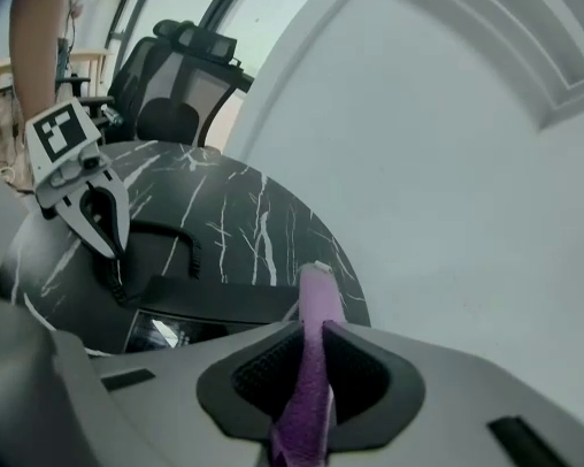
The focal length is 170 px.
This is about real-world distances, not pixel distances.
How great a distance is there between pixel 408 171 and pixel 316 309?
0.667m

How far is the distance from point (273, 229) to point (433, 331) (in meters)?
0.524

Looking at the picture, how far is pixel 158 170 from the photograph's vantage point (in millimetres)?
352

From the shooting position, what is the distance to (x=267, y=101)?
0.632m

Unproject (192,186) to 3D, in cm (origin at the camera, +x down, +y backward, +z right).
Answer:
(-10.8, -37.6, -23.2)

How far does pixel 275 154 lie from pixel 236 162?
273mm

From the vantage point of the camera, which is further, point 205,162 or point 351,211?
point 351,211

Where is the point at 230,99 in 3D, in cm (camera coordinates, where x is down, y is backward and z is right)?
(-68.4, -75.8, -33.1)

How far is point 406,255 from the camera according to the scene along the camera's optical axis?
0.646 m

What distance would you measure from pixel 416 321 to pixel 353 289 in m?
0.268

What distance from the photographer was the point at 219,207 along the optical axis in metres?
0.376

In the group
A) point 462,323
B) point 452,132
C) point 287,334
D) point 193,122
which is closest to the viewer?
point 287,334

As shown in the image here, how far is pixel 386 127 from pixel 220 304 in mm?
714

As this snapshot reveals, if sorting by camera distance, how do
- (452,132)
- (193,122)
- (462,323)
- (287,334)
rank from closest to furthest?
(287,334) < (462,323) < (452,132) < (193,122)

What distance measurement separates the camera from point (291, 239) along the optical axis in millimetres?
421

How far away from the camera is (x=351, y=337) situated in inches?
3.27

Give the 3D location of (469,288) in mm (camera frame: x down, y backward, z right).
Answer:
(151, -323, 486)

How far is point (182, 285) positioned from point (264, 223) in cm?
24.9

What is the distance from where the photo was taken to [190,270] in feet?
0.833

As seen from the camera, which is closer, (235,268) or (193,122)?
(235,268)

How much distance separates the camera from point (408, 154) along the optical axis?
0.524 meters

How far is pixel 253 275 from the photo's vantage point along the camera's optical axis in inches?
12.10

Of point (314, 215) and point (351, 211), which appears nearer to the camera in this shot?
point (314, 215)
